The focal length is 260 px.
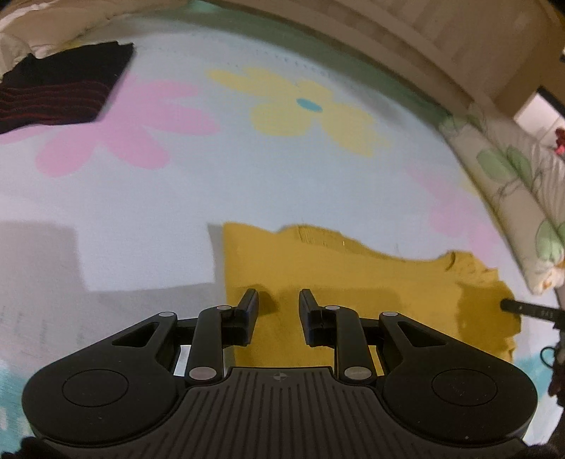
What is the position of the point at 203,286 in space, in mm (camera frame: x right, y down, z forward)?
(-48, 29, 161)

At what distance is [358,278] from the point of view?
0.214 metres

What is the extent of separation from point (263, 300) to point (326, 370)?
108 mm

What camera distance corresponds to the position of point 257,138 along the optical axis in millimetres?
273

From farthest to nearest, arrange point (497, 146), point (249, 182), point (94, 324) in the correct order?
point (497, 146), point (249, 182), point (94, 324)

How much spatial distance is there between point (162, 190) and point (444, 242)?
13.72 inches

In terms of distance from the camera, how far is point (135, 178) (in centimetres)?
18.3

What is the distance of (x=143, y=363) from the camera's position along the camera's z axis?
6.1cm

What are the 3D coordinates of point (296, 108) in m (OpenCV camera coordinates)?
(0.024, -0.195, 0.353)

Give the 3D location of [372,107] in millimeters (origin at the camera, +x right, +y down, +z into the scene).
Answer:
(202, -293, 504)

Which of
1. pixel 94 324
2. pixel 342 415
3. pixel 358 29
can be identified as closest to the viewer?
pixel 342 415

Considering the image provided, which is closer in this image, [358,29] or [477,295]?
[477,295]

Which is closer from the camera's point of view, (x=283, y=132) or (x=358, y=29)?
(x=283, y=132)

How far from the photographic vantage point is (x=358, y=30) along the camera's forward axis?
0.664 meters

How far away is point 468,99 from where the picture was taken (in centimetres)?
83.9

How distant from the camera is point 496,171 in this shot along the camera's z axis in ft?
1.647

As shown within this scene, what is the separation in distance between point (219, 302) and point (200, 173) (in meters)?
0.113

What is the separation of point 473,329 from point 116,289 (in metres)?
0.354

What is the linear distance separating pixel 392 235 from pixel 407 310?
0.090 m

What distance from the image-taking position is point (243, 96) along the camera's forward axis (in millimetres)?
314

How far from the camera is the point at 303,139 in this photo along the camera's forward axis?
30.7 centimetres

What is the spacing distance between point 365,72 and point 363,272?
745mm

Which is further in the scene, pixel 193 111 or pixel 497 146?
pixel 497 146
